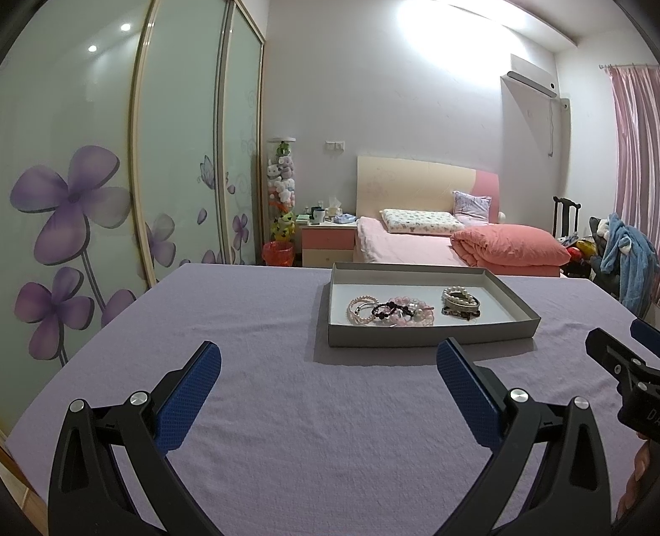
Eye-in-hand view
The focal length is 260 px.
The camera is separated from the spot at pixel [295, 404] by 0.229m.
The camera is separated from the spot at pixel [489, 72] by 1.739m.
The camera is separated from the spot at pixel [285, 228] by 2.193m.
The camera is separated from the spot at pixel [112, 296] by 0.597m.
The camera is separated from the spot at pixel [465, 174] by 2.127m.
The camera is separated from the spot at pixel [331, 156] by 2.177m.
